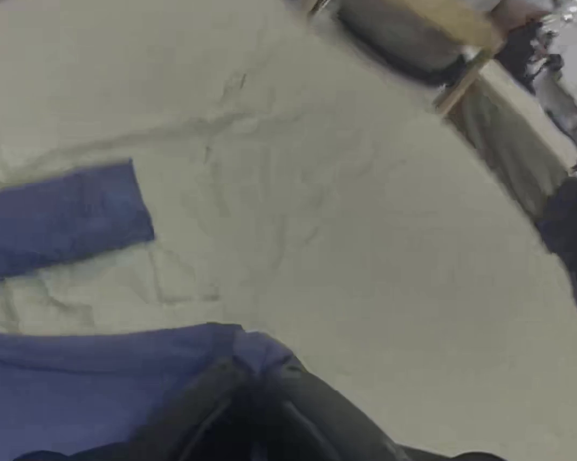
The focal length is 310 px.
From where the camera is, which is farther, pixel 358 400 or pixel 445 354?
pixel 445 354

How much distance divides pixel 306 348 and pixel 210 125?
253 mm

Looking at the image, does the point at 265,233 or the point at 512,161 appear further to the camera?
the point at 512,161

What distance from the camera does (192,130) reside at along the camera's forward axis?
0.311m

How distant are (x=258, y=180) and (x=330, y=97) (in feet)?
0.759

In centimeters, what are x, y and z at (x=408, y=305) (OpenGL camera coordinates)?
(12.5, -7.9, -29.9)

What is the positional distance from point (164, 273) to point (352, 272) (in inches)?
6.83

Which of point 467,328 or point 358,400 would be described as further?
point 467,328

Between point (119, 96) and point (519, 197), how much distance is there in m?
1.628

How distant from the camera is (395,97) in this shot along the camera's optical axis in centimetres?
54.4

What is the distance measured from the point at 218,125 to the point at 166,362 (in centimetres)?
25.7

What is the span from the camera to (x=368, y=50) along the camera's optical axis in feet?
2.180

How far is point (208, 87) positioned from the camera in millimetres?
357

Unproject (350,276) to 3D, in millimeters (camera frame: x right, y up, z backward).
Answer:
(61, -44, -292)

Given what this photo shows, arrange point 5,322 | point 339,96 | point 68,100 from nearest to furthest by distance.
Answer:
point 5,322
point 68,100
point 339,96

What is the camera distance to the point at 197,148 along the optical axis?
0.986 feet

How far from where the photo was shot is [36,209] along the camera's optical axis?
0.203 meters

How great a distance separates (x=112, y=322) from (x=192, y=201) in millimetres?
128

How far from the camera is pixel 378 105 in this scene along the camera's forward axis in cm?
49.6

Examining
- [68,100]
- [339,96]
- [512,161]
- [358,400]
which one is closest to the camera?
[358,400]

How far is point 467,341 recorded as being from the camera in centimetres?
30.5

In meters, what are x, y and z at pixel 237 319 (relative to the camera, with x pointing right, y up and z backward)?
(-0.040, -0.071, -0.233)

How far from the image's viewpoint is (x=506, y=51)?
168.1cm
